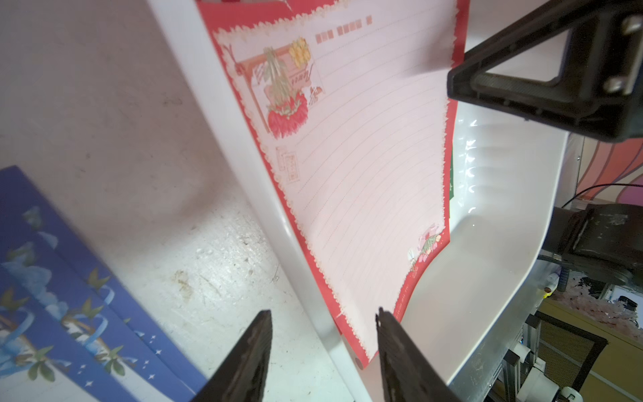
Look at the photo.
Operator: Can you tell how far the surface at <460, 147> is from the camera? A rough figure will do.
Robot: That's 0.22m.
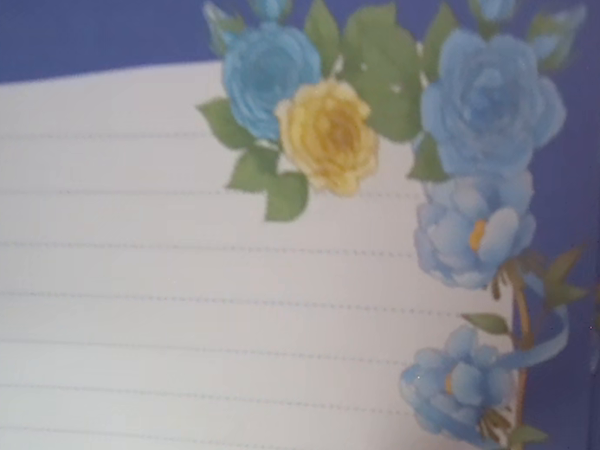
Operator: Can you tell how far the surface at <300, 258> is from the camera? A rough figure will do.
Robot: That's 0.11m.
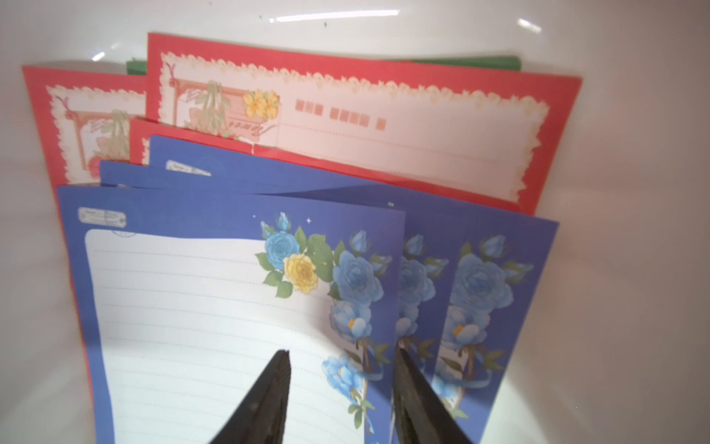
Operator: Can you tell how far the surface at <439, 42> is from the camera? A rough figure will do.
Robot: That's 0.08m.
